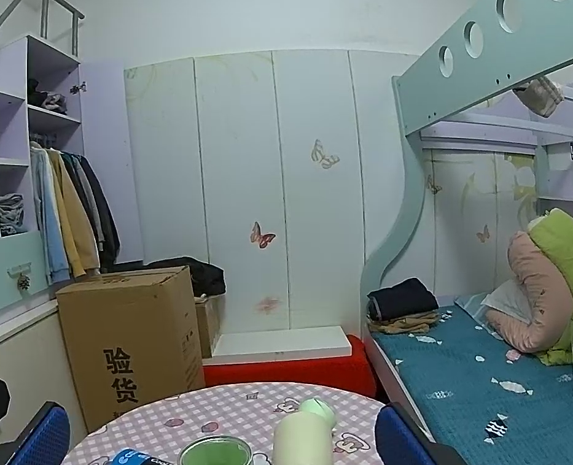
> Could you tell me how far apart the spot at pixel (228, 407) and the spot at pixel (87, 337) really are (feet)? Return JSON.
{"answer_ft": 2.7}
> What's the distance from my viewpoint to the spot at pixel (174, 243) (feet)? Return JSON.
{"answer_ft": 6.2}
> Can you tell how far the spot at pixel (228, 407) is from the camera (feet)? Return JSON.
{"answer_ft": 2.0}
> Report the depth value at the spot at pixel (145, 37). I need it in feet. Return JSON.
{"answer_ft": 5.9}
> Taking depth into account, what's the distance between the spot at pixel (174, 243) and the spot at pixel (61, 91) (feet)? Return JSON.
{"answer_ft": 3.5}
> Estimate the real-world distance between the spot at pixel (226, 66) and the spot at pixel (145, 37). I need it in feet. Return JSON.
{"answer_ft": 1.6}
